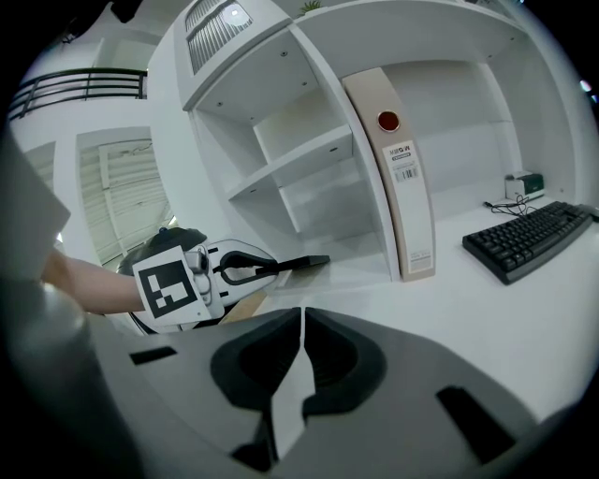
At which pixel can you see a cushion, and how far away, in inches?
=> Cushion not found
